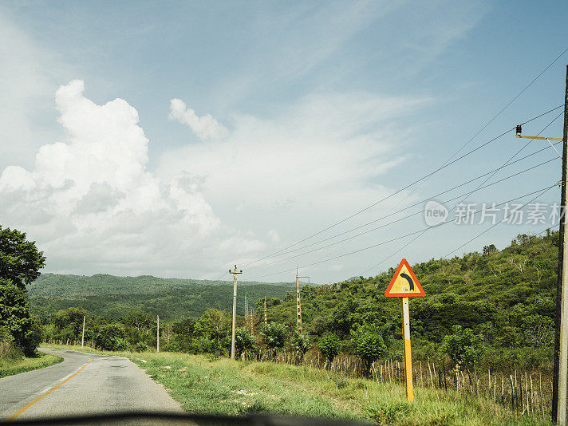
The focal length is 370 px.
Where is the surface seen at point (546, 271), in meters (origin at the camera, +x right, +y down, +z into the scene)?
(30.18, 6.75, 42.47)

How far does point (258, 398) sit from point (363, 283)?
72.4 m

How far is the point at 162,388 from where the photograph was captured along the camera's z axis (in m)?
12.3

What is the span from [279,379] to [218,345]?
39.1m

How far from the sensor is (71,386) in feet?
39.9

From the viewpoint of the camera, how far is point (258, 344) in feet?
142

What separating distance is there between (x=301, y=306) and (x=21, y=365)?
4858cm

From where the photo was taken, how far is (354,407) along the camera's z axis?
30.4 feet

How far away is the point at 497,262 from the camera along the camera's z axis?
199 feet

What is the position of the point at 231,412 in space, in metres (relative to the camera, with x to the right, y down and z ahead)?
(-1.09, 4.16, 7.70)

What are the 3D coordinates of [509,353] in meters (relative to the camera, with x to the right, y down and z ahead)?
(16.09, 10.01, 26.39)

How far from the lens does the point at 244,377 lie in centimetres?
1572

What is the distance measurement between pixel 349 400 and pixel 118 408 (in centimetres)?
598

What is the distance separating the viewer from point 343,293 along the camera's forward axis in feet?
248

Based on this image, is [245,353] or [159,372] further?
[245,353]

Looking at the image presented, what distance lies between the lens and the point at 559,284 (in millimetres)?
8221

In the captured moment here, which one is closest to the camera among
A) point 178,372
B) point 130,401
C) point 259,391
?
point 130,401

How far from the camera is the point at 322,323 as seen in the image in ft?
163

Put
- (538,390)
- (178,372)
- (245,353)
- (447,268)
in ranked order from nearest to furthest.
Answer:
(538,390) → (178,372) → (245,353) → (447,268)

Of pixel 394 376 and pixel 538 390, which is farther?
pixel 394 376

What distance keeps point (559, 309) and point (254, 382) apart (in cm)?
1013

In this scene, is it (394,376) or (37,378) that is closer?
(37,378)

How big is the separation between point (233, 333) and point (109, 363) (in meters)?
9.59
